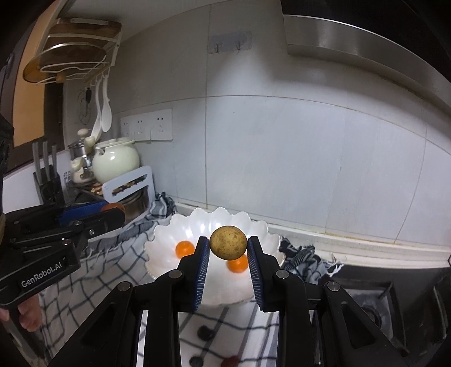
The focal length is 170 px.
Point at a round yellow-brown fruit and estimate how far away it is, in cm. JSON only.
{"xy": [227, 241], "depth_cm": 11.7}
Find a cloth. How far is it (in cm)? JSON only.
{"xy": [246, 333], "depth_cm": 21.6}
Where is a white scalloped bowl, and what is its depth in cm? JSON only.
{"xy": [226, 287], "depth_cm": 30.6}
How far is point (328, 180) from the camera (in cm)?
35.2
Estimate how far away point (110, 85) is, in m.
0.469
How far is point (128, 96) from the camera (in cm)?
46.2
